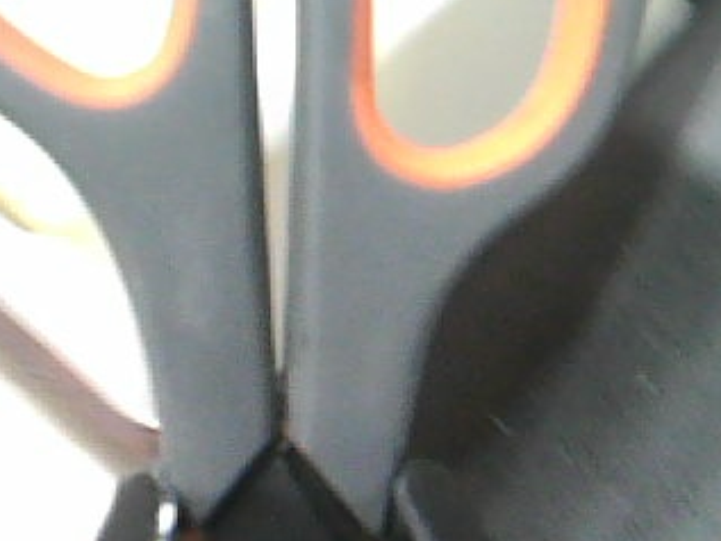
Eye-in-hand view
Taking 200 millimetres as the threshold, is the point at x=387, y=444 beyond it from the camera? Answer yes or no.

No

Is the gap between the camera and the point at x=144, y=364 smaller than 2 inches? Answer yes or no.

No

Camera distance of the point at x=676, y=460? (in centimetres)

45.4

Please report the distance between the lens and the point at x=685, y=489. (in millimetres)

447

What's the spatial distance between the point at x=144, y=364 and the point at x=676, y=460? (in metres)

0.373

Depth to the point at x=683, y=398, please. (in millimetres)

471

